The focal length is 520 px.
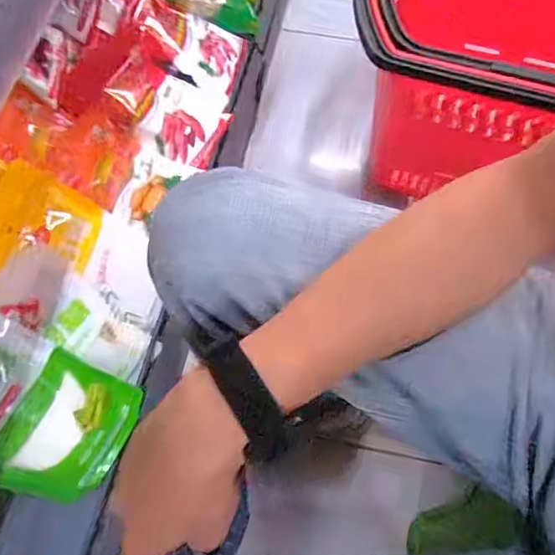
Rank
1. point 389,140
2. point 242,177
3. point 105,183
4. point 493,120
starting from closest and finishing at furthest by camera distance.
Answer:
point 242,177, point 493,120, point 105,183, point 389,140

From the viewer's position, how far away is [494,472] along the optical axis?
0.376m

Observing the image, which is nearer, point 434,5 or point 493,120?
point 493,120

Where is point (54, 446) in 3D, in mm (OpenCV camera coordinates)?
(-227, 171, 551)

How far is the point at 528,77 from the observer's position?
0.514 m

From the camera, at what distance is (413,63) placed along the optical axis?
1.733 ft

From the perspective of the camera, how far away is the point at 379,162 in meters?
0.806

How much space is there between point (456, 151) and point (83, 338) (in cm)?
51.5

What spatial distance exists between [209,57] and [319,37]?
0.331 metres

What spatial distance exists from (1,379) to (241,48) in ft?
1.913

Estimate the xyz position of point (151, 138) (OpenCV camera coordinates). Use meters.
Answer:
(-0.168, -0.187, 0.683)

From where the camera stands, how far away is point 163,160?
695mm

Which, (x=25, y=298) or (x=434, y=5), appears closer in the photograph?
(x=25, y=298)

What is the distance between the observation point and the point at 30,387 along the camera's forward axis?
1.759ft

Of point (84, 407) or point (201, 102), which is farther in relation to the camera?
point (201, 102)

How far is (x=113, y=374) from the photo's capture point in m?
0.597

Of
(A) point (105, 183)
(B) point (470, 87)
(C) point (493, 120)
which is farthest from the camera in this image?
(A) point (105, 183)

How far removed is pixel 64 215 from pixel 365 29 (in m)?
0.393

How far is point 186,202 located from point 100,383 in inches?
12.14

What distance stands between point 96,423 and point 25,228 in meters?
0.215

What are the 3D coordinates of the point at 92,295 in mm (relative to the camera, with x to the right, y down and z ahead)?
(-206, 18, 586)

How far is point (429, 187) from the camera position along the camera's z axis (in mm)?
797

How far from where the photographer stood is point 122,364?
0.605 metres
